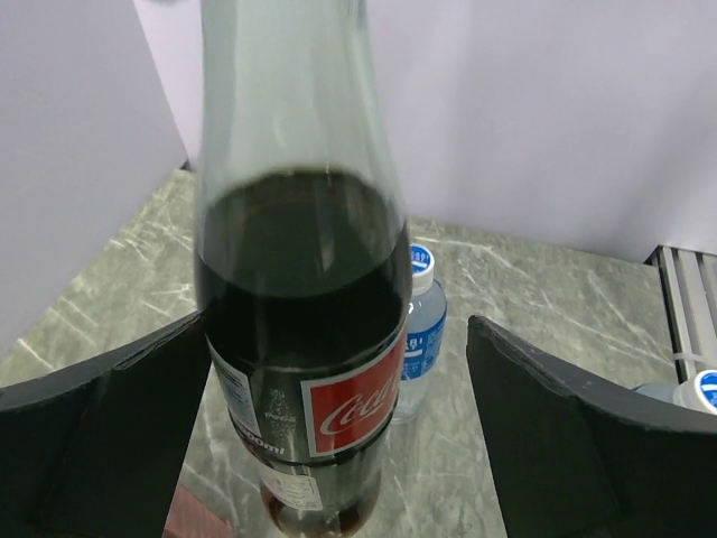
1. If an outpainting tool extended the scene outward past the Pocari Sweat bottle at x=429, y=305, away from the cola bottle at x=285, y=311, which border would grow, left or right?
Right.
2. If the cola bottle at x=285, y=311 were packed so it is in the same image column as the Pocari Sweat bottle at x=429, y=305, would that mean pushing it right?
Yes.
